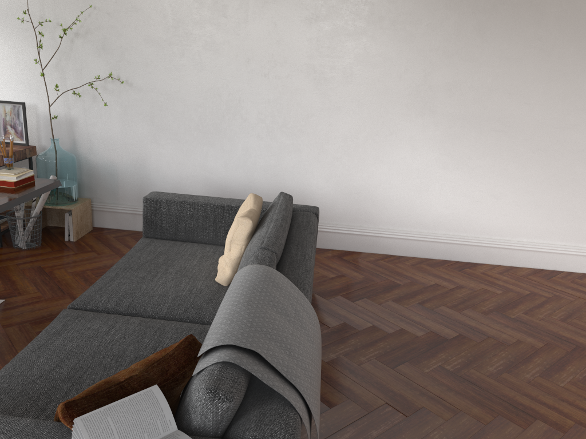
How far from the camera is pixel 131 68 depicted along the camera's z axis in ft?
14.2

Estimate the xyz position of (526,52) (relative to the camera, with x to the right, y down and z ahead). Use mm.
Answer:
(1878, -1432, 4085)

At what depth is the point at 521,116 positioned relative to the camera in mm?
4240

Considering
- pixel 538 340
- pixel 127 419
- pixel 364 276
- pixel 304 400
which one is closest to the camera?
pixel 127 419

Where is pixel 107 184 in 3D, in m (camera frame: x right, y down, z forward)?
(-1.71, -0.42, 4.68)

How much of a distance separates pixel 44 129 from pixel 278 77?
2165 millimetres

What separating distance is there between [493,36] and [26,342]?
3989 millimetres

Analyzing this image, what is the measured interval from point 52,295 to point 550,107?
4106mm

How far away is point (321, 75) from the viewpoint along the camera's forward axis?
4.25 metres

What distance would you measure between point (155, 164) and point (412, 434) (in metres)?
3.25

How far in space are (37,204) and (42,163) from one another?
36 cm

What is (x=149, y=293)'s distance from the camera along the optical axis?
2707mm

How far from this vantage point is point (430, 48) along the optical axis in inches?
162

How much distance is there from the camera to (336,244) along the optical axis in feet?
15.4

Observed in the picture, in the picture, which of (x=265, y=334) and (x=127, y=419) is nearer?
(x=127, y=419)

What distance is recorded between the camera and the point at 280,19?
4.14 meters

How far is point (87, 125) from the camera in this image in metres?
4.52

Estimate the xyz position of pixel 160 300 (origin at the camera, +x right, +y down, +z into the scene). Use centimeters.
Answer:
(-69, 37, 265)

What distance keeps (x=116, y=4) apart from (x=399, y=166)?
8.98 ft

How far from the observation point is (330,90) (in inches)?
169

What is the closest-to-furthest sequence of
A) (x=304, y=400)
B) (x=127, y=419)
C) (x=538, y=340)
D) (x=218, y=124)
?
(x=127, y=419) < (x=304, y=400) < (x=538, y=340) < (x=218, y=124)

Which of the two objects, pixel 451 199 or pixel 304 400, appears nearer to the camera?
pixel 304 400

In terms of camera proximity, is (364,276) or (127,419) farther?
(364,276)
